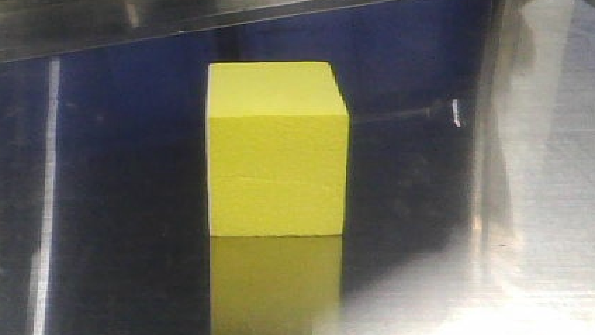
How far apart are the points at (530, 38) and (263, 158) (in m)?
0.489
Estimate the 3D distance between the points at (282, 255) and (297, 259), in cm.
0.8
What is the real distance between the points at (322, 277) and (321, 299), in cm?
1.2
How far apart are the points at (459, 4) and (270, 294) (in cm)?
54.8
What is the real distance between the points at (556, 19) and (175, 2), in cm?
37.3
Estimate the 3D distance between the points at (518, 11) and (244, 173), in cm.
49.2
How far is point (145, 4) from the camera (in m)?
0.681
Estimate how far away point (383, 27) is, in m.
0.764
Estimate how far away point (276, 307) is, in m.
0.322
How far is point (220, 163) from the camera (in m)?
0.295
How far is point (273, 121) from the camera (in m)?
0.287
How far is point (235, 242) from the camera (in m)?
0.308
